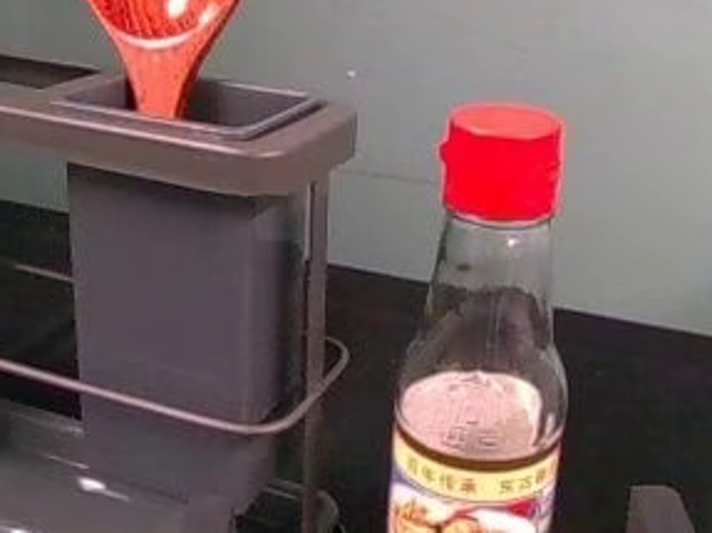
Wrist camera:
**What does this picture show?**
A glass bottle with a red cap and a colourful label stands beside a dark grey rack whose holder contains a reddish wooden spoon.

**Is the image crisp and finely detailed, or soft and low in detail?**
Soft and low in detail

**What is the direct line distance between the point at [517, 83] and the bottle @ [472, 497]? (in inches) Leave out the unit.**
23.3

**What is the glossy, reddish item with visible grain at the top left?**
A wooden spoon

